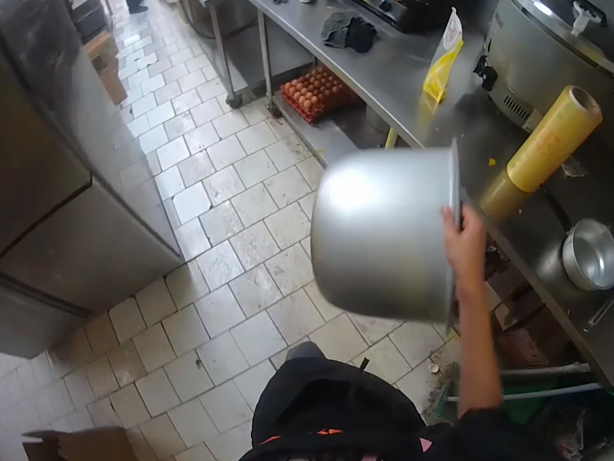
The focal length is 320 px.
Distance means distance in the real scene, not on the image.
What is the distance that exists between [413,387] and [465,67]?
136.3 centimetres

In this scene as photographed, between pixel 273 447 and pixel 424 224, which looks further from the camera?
pixel 424 224

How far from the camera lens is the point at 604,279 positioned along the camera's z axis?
1.774 ft

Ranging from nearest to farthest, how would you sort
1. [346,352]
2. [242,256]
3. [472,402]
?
1. [472,402]
2. [346,352]
3. [242,256]

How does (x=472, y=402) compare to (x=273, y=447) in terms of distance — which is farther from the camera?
(x=472, y=402)

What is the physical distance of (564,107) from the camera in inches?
18.29

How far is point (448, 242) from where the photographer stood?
15.01 inches

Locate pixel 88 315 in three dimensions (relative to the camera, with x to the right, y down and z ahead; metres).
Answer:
(-1.244, 0.487, 1.451)

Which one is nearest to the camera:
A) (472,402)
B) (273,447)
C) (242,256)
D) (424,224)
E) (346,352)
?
(273,447)

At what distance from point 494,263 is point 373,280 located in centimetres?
80.8

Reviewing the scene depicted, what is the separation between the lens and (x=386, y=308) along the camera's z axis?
0.485 m

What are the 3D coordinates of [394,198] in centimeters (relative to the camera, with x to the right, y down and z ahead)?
(12.8, -4.7, 46.1)

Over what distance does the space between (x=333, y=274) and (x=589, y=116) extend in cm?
61.1

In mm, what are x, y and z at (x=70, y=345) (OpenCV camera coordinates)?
(-1425, 693, 1433)

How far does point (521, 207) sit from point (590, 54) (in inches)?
17.35

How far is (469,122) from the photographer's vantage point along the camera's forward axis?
2.936 ft

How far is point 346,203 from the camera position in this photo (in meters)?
0.482

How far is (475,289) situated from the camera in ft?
1.142

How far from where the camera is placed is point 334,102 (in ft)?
5.331

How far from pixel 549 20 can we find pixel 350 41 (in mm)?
651

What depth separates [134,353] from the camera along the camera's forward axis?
55.09 inches

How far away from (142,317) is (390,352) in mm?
1240
